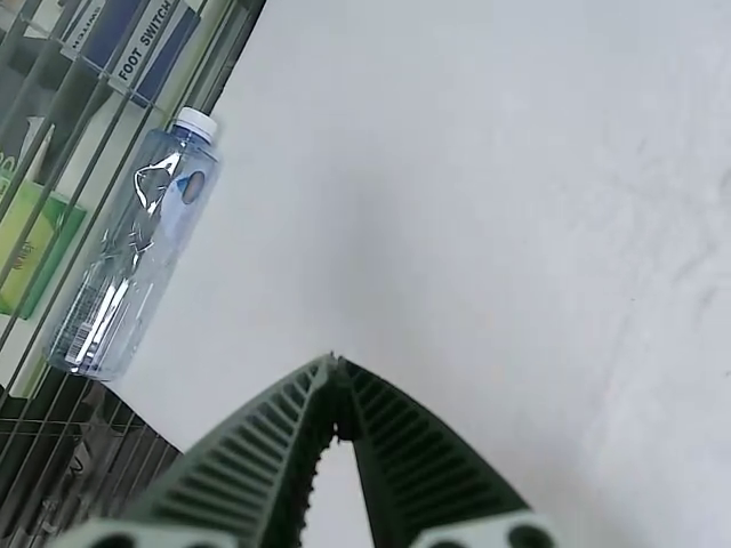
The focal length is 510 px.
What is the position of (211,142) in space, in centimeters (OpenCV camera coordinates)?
(-13.1, -11.2, 43.9)

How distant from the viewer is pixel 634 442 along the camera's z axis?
0.246 meters

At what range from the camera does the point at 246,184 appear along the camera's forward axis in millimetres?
433

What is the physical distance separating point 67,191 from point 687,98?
48.7 centimetres

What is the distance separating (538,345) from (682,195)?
4.18 inches

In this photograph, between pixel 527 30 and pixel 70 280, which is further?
pixel 70 280

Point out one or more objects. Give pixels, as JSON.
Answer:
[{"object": "clear bottle", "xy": [131, 263]}]

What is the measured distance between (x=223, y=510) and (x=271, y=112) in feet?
1.332

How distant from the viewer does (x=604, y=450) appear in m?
0.251

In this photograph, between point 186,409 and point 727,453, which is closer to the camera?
point 727,453

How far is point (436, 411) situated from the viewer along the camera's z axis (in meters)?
0.297

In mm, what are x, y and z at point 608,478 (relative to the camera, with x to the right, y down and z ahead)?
(115, 98, 247)

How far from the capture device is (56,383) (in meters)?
0.493

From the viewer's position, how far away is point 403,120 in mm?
371

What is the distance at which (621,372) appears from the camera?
0.257 m

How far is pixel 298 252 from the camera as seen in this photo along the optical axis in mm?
383

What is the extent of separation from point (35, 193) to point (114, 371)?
17.7 cm

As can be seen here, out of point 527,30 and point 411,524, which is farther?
point 527,30
